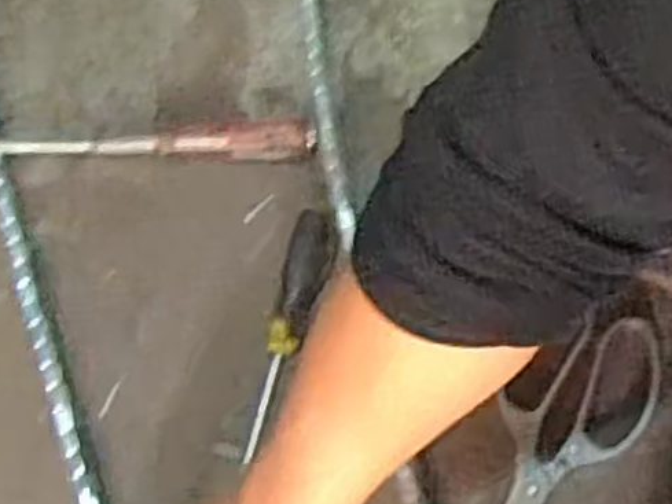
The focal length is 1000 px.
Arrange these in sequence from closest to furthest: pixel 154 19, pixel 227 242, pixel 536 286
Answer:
pixel 536 286
pixel 227 242
pixel 154 19

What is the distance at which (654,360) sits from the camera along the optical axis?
1.984ft

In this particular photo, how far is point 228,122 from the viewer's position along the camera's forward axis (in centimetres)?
68.1

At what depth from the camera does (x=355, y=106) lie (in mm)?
683

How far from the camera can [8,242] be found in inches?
26.09

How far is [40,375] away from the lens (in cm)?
62.7

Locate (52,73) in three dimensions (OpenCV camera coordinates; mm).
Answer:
(-201, -127, 713)

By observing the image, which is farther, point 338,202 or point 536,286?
point 338,202

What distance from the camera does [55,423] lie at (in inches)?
24.10

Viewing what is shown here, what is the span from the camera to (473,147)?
31.1 cm

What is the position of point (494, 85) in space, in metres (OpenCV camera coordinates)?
(0.049, -0.052, 0.311)

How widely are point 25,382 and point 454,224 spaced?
0.398 metres

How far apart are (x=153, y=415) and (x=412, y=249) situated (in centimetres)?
33.4

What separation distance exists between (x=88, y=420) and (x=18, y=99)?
23.8 centimetres

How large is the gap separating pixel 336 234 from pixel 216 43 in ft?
0.579

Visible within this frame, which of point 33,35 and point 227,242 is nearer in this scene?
point 227,242

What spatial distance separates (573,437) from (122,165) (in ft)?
1.131

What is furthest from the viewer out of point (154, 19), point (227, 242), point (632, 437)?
point (154, 19)

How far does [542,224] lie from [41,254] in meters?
0.435

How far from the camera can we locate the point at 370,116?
678 millimetres

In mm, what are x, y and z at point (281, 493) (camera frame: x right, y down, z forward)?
(-25, 112, 464)

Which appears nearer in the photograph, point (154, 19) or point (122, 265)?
point (122, 265)

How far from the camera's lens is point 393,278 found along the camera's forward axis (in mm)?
348
